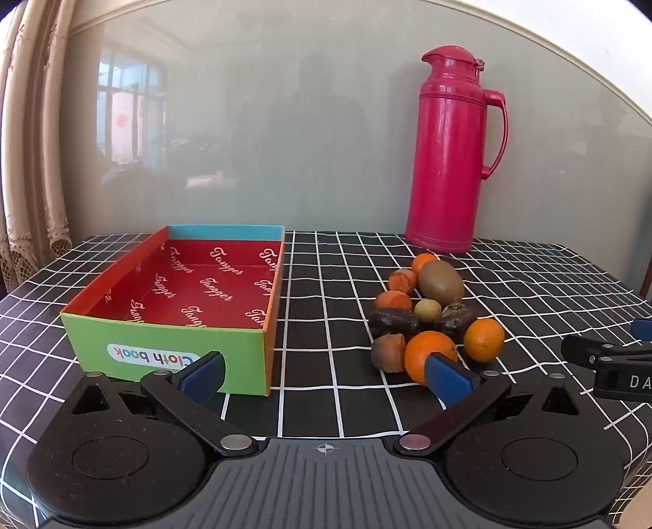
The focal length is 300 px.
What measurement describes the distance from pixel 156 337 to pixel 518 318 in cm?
36.1

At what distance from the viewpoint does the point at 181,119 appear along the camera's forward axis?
48.8 cm

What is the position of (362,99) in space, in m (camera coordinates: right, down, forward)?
(0.069, -0.345, 0.502)

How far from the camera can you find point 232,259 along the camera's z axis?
1.286ft

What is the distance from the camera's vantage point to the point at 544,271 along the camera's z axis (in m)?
0.45

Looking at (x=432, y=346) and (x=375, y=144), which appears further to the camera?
(x=375, y=144)

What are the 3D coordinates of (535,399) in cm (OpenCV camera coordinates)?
(5.8, 3.3, 6.5)

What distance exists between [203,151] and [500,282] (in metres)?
0.57

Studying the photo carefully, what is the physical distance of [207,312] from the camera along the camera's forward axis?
286 mm

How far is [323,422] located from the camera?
18.1 cm

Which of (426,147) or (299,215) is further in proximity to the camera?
(299,215)

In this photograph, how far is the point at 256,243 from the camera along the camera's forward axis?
0.39 meters

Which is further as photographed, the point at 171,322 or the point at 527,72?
the point at 527,72

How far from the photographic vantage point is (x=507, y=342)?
264mm

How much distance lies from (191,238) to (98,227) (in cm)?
39.4

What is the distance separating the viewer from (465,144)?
0.43 m

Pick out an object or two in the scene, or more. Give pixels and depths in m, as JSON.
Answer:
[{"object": "checked cloth", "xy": [327, 407], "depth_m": 0.194}, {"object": "kiwi", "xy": [441, 282], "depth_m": 0.313}]

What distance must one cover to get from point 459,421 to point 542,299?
0.40 m
